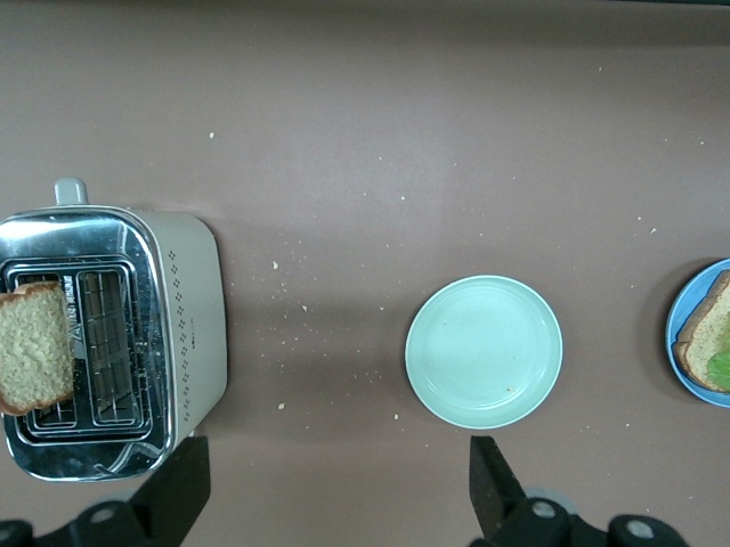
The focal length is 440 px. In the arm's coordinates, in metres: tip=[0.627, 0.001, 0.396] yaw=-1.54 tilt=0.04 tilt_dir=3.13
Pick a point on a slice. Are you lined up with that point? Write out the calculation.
Slice: at (37, 359)
Going straight down, the gripper lands at: (361, 285)
Offset right in the picture: about -0.272 m
Offset up in the picture: about -0.028 m
Picture right, in the arm's axes = (cos(yaw), sin(yaw)) = (cos(-1.54), sin(-1.54)) = (0.031, -1.000)
Picture up, in the arm's axes = (-sin(yaw), cos(yaw)) = (1.000, 0.031)
Move = offset right * picture right + offset up * picture up = -0.272 * (0.031, -1.000) + (-0.028) * (1.000, 0.031) = (-0.036, 0.271) m
Target = tip + move = (0.627, 0.001) + (-0.036, 0.271) = (0.591, 0.272) m
Length of the move = sqrt((-0.036)^2 + 0.271^2) = 0.273 m
Lined up (within 0.02 m)? 0.273 >= 0.02, so no
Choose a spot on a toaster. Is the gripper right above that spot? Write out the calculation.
Toaster: at (138, 272)
Going straight down, the gripper lands at: (361, 285)
Offset right in the picture: about -0.187 m
Offset up in the picture: about 0.043 m
Picture right, in the arm's axes = (cos(yaw), sin(yaw)) = (cos(-1.54), sin(-1.54)) = (0.031, -1.000)
Picture up, in the arm's axes = (-sin(yaw), cos(yaw)) = (1.000, 0.031)
Move = offset right * picture right + offset up * picture up = -0.187 * (0.031, -1.000) + 0.043 * (1.000, 0.031) = (0.037, 0.188) m
Target = tip + move = (0.627, 0.001) + (0.037, 0.188) = (0.664, 0.189) m
Length of the move = sqrt(0.037^2 + 0.188^2) = 0.192 m
Lined up (within 0.02 m)? 0.192 >= 0.02, so no
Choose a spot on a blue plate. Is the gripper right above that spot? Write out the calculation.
Blue plate: at (485, 341)
Going straight down, the gripper lands at: (361, 285)
Offset right in the picture: about 0.158 m
Offset up in the picture: about -0.076 m
Picture right, in the arm's axes = (cos(yaw), sin(yaw)) = (cos(-1.54), sin(-1.54)) = (0.031, -1.000)
Picture up, in the arm's axes = (-sin(yaw), cos(yaw)) = (1.000, 0.031)
Move = offset right * picture right + offset up * picture up = 0.158 * (0.031, -1.000) + (-0.076) * (1.000, 0.031) = (-0.071, -0.160) m
Target = tip + move = (0.627, 0.001) + (-0.071, -0.160) = (0.556, -0.159) m
Length of the move = sqrt((-0.071)^2 + (-0.160)^2) = 0.175 m
Lined up (within 0.02 m)? 0.175 >= 0.02, so no
